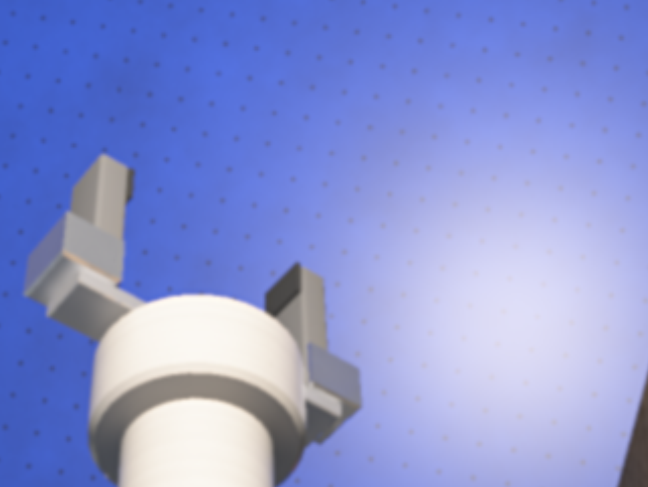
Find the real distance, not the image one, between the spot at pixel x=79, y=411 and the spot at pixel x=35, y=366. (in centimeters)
3.3 cm
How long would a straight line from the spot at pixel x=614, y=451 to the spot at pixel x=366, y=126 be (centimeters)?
20.6 cm
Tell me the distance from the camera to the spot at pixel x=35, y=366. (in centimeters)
85.2 cm
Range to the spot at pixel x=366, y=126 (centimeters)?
86.7 cm
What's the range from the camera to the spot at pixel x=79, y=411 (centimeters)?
84.3 cm
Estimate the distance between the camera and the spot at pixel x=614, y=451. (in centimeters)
80.4 cm
